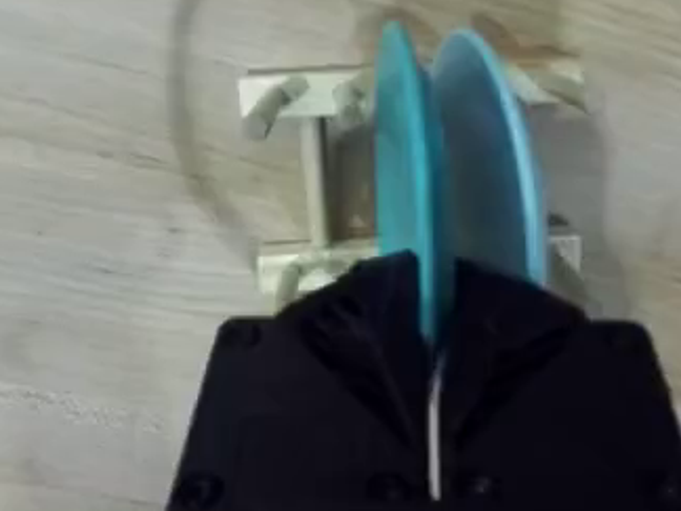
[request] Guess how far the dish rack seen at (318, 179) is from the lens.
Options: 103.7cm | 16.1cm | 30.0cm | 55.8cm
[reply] 30.0cm
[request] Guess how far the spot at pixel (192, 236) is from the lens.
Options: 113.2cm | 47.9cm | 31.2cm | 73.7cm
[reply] 31.2cm
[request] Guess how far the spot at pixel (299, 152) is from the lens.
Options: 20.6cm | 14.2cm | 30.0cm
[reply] 30.0cm
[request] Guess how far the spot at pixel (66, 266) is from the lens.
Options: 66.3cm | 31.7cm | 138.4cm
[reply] 31.7cm
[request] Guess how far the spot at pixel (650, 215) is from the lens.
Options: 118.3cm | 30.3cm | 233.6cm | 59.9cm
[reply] 30.3cm
